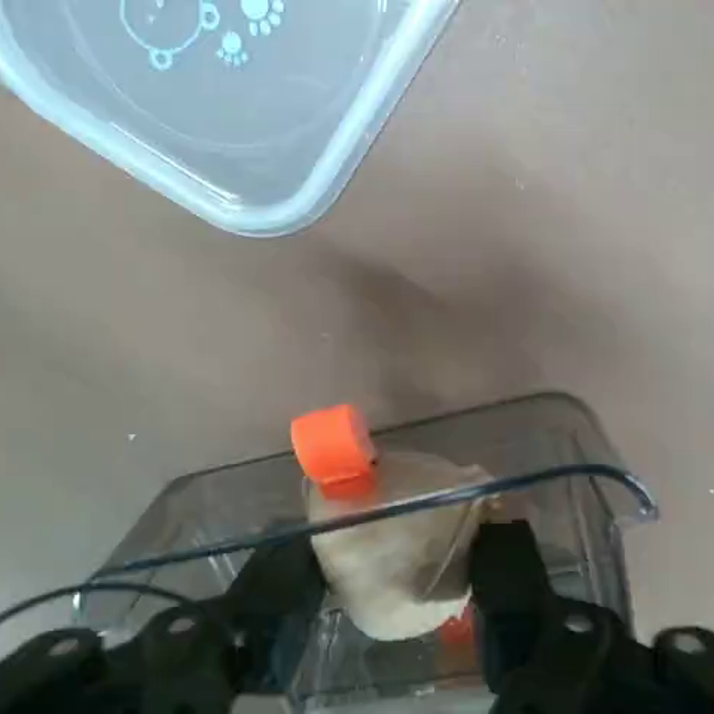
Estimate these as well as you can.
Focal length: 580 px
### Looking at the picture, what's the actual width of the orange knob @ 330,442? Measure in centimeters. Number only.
1.7

